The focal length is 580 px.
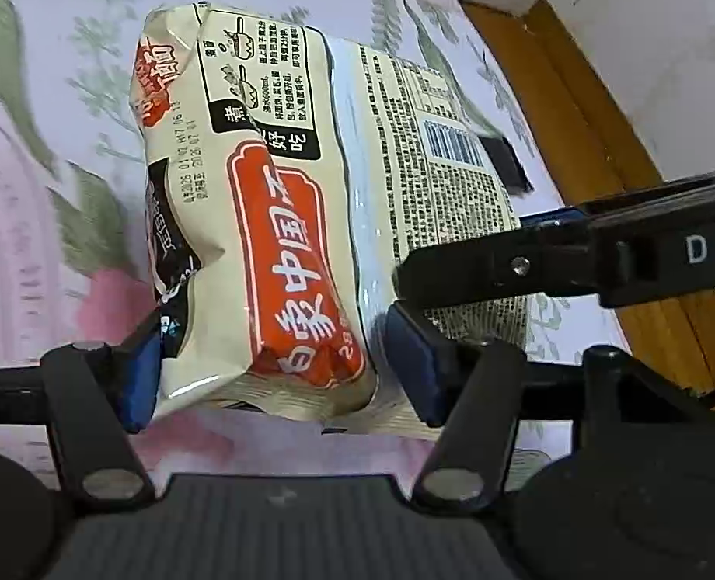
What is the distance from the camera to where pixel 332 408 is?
15.5 cm

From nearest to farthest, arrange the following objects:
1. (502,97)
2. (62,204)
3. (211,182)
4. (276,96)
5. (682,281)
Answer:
(682,281) → (211,182) → (276,96) → (62,204) → (502,97)

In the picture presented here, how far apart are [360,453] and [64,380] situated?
272 mm

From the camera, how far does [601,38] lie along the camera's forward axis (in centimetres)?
155.2

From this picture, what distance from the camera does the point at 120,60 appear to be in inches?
14.79

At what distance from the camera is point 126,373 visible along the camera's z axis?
0.351ft

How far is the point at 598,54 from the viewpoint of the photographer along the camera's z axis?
157.2 cm

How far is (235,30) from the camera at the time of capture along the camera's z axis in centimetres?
18.0

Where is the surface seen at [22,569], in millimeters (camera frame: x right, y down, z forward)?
(-32, 31, 47)

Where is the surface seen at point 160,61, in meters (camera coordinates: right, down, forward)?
(-0.064, -0.074, 0.171)

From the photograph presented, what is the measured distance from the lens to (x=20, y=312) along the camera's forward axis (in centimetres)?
27.6

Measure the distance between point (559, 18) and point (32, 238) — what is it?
1814mm

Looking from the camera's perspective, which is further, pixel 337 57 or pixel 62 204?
pixel 62 204

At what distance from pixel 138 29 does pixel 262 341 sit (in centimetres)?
36.7

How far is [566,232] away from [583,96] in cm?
174.8

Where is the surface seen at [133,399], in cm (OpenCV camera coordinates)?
(-4.3, 2.3, 10.6)

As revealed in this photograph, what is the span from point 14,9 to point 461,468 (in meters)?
0.451

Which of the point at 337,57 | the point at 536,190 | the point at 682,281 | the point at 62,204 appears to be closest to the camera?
the point at 682,281

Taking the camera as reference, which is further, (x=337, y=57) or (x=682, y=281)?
(x=337, y=57)

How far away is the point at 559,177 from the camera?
1.439 m

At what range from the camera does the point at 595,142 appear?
5.327 feet

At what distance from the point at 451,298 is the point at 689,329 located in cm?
156.9
